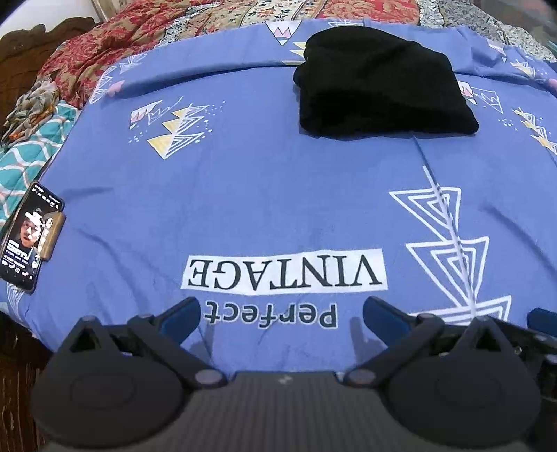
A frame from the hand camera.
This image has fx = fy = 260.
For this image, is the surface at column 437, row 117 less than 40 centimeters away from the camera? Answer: yes
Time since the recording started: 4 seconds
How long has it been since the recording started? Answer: It has been 4 seconds since the recording started.
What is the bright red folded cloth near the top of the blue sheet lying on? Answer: The folded cloth isn't red but black, and it is lying on the blue sheet.
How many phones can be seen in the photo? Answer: There is one phone, at the left edge.
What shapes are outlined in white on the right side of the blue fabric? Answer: Triangles are outlined in white there.
